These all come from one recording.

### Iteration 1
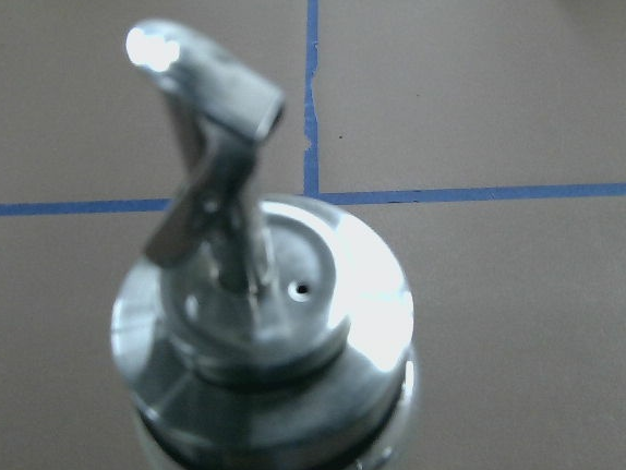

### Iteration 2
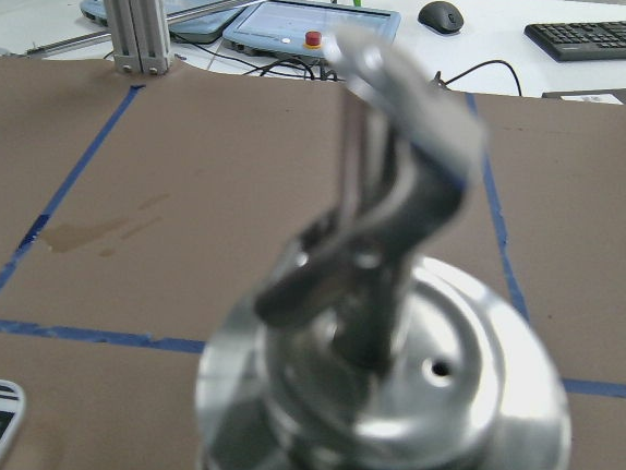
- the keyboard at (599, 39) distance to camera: 0.97 metres
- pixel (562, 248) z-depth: 0.43 metres
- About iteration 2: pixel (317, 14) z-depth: 0.97 metres
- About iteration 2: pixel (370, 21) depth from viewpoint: 0.96 metres
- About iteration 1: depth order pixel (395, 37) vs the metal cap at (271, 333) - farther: pixel (395, 37)
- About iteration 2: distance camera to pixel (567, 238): 0.44 metres
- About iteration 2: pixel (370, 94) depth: 0.14 metres
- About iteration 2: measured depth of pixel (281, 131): 0.54 metres
